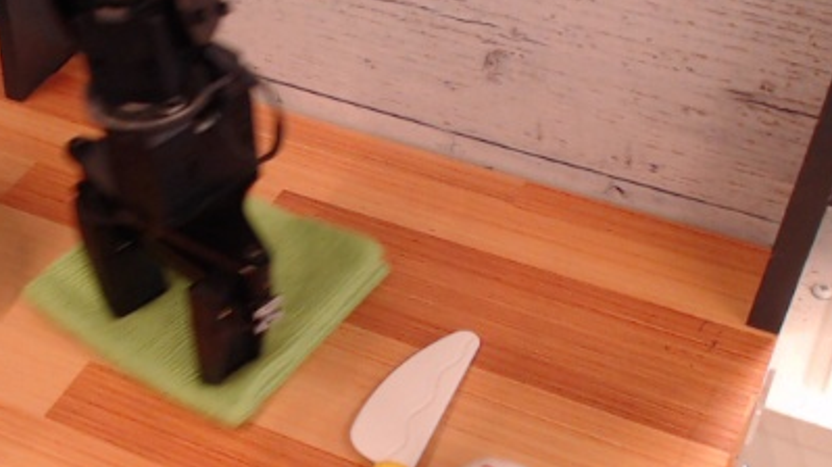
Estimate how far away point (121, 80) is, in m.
0.39
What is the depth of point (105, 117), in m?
0.40
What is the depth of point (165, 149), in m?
0.41
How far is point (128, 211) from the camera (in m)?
0.44
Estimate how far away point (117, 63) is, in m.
0.39
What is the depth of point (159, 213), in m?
0.42
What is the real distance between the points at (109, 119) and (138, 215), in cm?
4.6
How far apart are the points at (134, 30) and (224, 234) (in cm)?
7.6
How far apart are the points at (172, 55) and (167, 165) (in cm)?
3.9
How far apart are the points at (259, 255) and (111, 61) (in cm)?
7.7
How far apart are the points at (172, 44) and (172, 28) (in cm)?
0.5
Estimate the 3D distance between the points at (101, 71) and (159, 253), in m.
0.08
